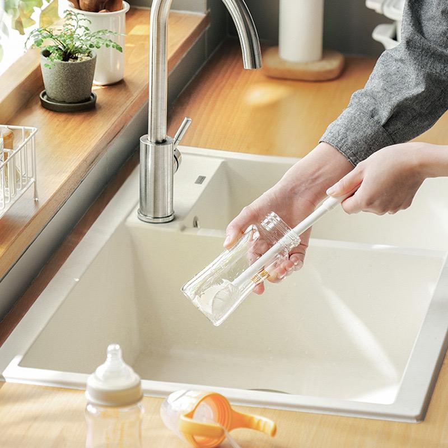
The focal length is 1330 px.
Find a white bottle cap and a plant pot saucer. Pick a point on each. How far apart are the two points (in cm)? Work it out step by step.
White bottle cap: at (114, 382), depth ~ 149.1 cm
Plant pot saucer: at (66, 105), depth ~ 231.8 cm
Gap in the image plane ~ 41.3 cm
Depth gap = 231.8 - 149.1 = 82.7 cm
Distance = sqrt(gap in the image plane**2 + depth gap**2) = sqrt(41.3**2 + 82.7**2) = 92.4 cm
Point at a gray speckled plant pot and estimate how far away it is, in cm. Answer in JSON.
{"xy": [68, 79], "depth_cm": 228.0}
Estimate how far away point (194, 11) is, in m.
2.883
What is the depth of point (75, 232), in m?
2.145
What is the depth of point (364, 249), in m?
2.127
